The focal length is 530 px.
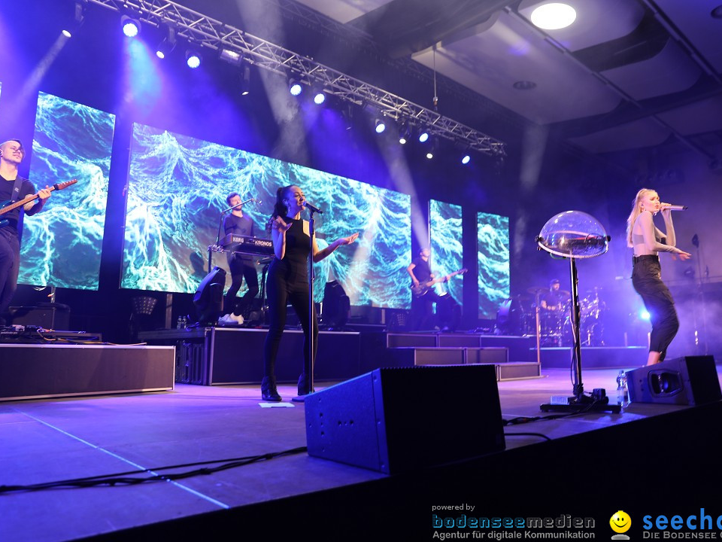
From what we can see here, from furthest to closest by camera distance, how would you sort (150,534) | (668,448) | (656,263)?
1. (656,263)
2. (668,448)
3. (150,534)

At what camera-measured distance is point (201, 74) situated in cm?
775

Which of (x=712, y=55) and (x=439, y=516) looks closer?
(x=439, y=516)

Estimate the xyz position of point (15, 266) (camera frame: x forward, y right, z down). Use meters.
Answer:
(5.46, -3.49, -0.05)

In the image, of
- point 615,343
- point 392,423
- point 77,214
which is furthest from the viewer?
point 615,343

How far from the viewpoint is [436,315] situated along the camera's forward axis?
31.7 feet

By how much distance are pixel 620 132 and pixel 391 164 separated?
556cm

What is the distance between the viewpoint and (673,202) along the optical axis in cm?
1361

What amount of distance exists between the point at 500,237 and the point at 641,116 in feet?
12.4

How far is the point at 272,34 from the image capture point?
7605 mm

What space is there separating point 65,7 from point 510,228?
32.0ft

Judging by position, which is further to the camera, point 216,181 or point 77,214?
point 216,181

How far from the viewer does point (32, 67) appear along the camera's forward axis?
6502 millimetres

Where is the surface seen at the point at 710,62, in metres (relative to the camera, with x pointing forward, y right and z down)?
(8.73, 5.91, -3.52)

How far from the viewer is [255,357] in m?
6.16

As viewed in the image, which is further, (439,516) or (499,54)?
(499,54)

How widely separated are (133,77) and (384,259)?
4.87 m

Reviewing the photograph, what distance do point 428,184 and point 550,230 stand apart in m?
7.88

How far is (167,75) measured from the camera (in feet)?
24.8

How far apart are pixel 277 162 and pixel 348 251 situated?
1903mm

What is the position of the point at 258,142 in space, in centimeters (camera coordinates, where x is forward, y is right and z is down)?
(852, -164, -206)

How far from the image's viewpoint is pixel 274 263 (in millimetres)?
3835

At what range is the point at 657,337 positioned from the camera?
413 cm
